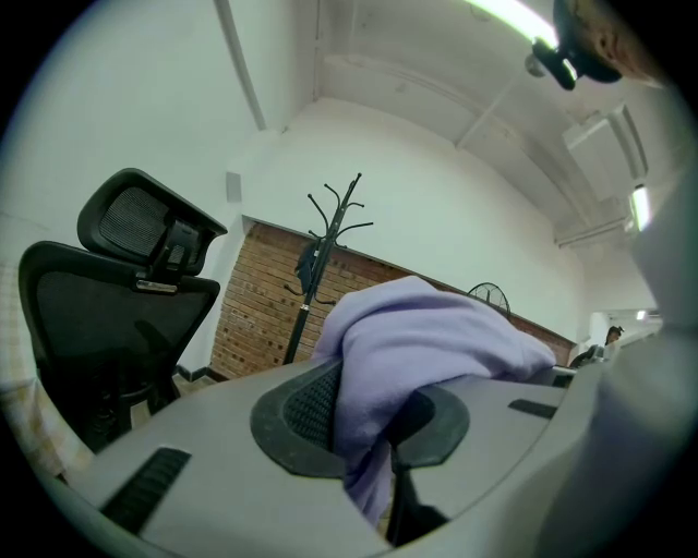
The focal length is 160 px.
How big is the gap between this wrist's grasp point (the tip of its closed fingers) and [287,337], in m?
1.226

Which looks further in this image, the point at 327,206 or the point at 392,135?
the point at 392,135

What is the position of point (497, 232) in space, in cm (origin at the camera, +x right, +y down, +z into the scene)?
(147.7, -44.9, 130.0)

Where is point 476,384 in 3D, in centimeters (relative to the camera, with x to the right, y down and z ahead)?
(6.3, 5.4, 6.2)

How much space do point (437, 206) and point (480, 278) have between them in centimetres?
72.3

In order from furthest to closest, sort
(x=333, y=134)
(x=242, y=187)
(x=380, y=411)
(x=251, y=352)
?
(x=333, y=134), (x=251, y=352), (x=242, y=187), (x=380, y=411)

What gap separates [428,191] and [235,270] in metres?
1.757

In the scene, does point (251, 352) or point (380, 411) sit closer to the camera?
point (380, 411)

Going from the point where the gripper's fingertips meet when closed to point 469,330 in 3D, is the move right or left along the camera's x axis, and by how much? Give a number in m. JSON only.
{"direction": "right", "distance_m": 0.064}

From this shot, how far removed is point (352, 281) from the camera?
4.127 ft

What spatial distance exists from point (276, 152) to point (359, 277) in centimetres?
131.9

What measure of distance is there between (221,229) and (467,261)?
5.128 feet

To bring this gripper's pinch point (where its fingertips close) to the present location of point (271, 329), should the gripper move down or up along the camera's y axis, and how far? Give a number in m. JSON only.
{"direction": "down", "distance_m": 0.349}

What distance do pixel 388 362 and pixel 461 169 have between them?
6.837 feet

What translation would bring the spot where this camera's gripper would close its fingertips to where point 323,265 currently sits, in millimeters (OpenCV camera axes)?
(-148, -114, 719)

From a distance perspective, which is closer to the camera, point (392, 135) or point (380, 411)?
point (380, 411)

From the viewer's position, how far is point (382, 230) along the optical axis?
1.169m

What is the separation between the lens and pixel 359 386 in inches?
3.35

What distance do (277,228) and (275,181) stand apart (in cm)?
38.1

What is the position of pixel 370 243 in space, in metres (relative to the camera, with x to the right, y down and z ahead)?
(0.138, -0.241, 1.152)

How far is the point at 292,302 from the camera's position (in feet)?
3.926

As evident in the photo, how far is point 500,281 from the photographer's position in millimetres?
1233

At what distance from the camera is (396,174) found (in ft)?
4.086

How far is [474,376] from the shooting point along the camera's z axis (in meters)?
0.071

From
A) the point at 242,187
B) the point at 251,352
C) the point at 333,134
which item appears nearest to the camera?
the point at 242,187

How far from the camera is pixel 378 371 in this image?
0.273ft

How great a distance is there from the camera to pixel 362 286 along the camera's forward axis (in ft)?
4.136
